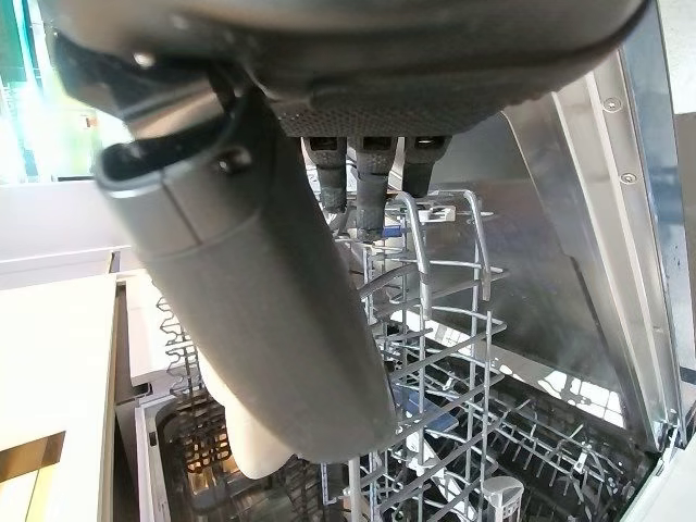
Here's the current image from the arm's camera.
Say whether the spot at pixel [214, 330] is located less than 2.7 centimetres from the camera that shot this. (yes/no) No.
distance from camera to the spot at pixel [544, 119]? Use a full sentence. The spot at pixel [544, 119] is at a depth of 20.1 centimetres.
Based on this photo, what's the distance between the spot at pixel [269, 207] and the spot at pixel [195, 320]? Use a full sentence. The distance from the spot at pixel [269, 207] to the spot at pixel [195, 320] is 2.8 centimetres.
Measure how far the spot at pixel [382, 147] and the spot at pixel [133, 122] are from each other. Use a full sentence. The spot at pixel [133, 122] lies at a distance from the spot at pixel [382, 147] of about 9.1 centimetres.
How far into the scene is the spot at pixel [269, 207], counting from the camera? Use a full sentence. Seen from the camera, the spot at pixel [269, 207] lies at a depth of 5.6 centimetres.
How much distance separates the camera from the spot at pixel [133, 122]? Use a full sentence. The camera depth at the spot at pixel [133, 122] is 5.1 centimetres.
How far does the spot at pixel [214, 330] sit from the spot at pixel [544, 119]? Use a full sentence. Taking depth into account, the spot at pixel [544, 119] and the spot at pixel [214, 330] are 22.5 centimetres apart.
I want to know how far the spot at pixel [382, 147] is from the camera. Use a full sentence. In camera coordinates, the spot at pixel [382, 147] has a depth of 12.5 centimetres.
